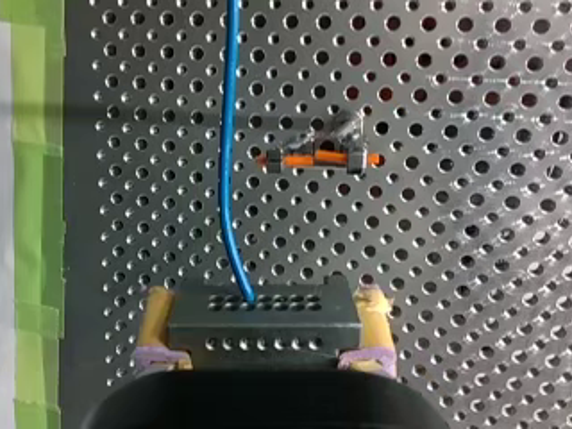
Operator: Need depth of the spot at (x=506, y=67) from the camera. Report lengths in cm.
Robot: 30.5 cm
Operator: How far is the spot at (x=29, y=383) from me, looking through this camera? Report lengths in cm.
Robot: 41.4 cm
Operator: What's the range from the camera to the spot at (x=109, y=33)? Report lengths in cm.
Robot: 34.0 cm
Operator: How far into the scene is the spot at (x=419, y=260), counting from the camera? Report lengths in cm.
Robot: 33.4 cm
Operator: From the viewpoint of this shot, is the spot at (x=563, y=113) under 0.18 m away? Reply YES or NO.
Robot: NO
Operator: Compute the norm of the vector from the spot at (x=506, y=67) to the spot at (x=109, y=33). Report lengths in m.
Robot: 0.237 m
